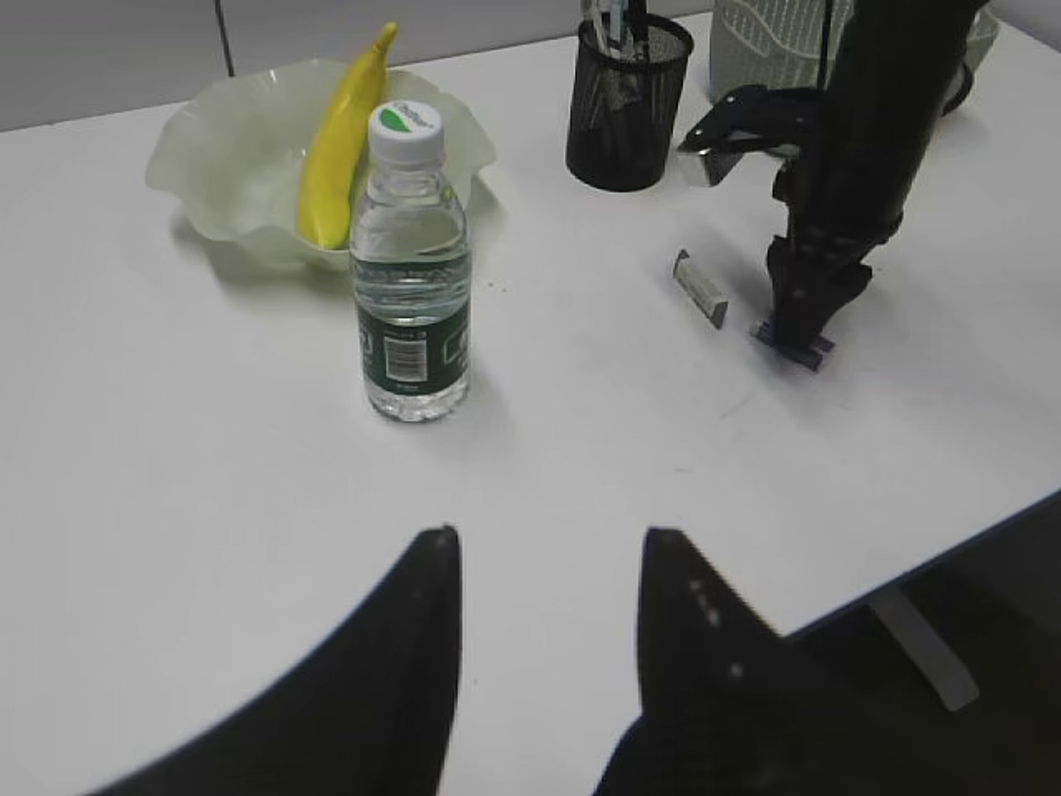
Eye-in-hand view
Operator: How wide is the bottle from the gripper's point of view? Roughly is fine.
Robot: Close to 6 cm.
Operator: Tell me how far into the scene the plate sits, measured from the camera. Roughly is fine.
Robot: It's roughly 55 cm from the lens.
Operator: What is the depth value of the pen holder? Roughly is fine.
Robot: Looks like 57 cm.
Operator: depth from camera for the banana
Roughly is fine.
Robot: The depth is 55 cm.
